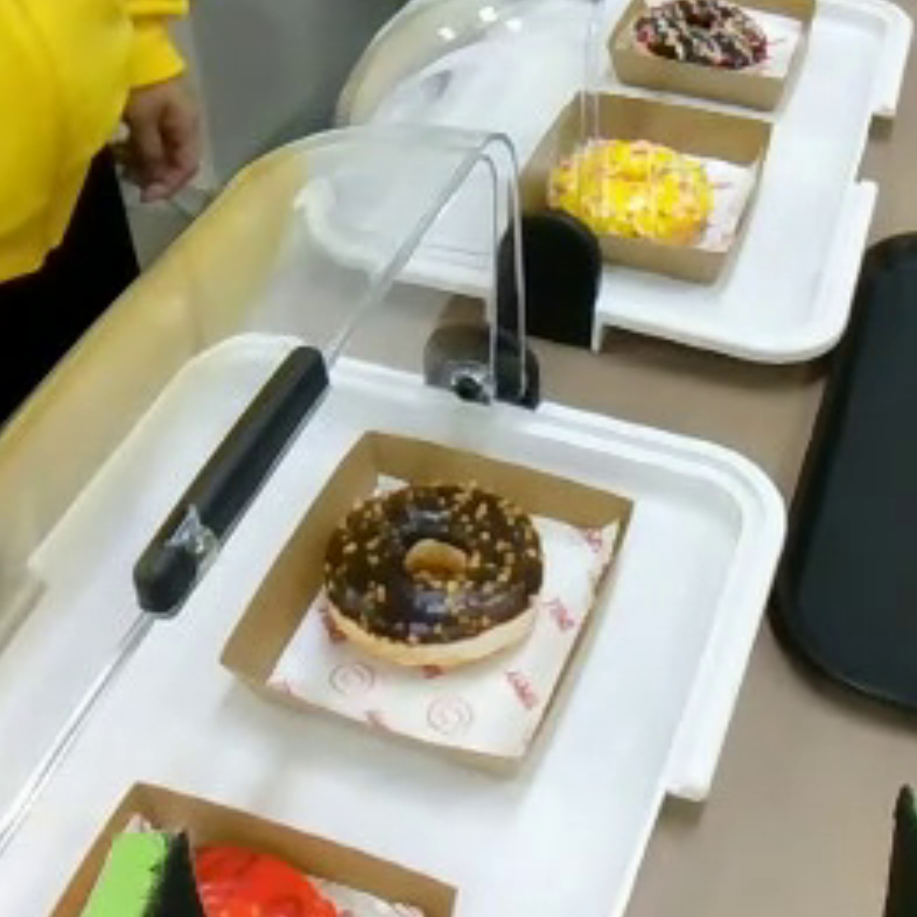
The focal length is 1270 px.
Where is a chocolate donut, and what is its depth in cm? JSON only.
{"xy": [428, 565], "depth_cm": 52.9}
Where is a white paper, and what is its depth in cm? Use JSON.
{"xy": [484, 712], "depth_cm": 50.4}
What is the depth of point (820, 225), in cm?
73.5
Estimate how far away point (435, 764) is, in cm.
49.0
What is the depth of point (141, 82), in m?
0.833
